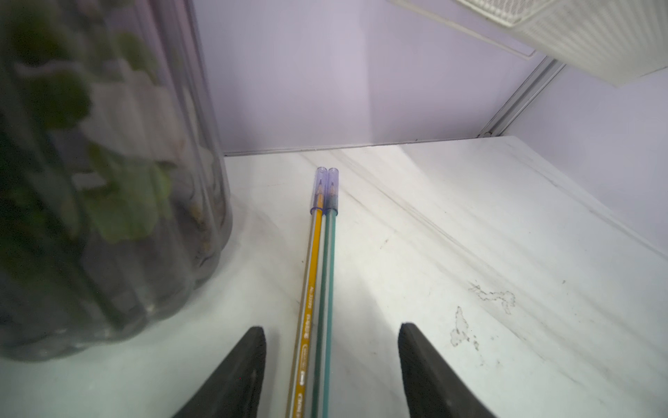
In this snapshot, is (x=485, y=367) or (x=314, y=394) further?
(x=485, y=367)

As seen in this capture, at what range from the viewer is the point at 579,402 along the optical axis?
15.2cm

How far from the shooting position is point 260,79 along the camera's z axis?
0.199m

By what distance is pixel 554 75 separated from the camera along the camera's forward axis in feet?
1.464

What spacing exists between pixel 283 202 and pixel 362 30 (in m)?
0.167

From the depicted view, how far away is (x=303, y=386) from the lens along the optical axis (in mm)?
109

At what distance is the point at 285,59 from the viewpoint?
198 mm

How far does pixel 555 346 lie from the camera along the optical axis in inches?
6.90

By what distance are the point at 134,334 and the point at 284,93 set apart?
0.636 ft

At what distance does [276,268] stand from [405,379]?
0.274 feet

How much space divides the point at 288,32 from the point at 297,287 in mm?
178

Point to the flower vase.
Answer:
(108,217)

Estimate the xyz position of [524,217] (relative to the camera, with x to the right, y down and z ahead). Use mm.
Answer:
(240, 15, 288)

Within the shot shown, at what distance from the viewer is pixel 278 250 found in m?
0.148

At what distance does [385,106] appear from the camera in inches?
11.84

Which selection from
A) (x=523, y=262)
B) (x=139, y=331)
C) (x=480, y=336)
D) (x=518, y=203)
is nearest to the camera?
(x=139, y=331)

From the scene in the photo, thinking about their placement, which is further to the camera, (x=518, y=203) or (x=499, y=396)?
(x=518, y=203)

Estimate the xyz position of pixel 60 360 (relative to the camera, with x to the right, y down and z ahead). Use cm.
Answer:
(-10.2, 5.5, 8.8)
